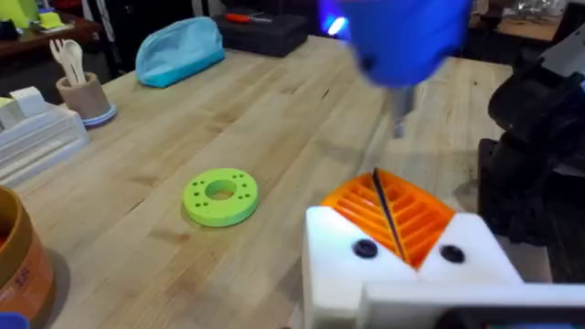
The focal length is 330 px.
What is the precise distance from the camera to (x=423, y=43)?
115 mm

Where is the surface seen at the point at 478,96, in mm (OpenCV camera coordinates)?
(370, -140, 654)

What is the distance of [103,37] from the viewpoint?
244.9 centimetres

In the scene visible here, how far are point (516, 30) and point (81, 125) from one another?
1.973 metres

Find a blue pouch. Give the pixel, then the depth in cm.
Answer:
(178, 49), 68.0 cm

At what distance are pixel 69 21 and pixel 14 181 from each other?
126.1cm

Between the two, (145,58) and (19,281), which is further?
(145,58)

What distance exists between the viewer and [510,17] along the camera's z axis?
5.592 ft

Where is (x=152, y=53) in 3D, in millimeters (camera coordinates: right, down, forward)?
(-263, -218, 634)

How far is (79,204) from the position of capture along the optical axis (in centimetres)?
40.2

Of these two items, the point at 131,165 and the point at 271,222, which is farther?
the point at 131,165

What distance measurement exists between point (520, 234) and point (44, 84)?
3.279m

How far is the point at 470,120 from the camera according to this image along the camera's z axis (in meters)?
0.581

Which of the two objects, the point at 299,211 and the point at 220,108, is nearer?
the point at 299,211

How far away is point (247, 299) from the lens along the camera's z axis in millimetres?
309

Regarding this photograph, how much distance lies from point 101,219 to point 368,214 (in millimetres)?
354

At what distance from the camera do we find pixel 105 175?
0.445 meters

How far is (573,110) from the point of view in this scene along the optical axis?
0.302m
